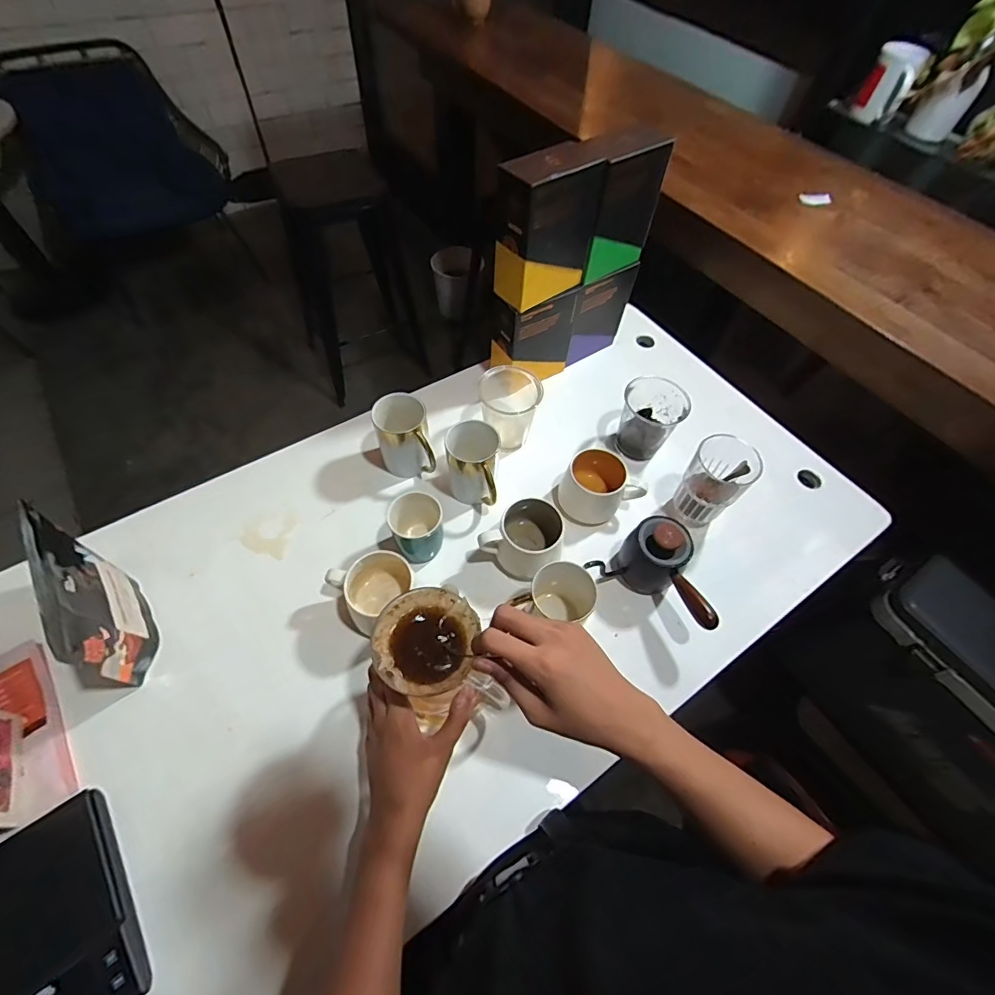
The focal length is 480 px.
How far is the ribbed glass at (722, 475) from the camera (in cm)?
63.0
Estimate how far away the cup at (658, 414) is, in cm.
71.3
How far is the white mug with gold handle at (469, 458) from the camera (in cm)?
64.4
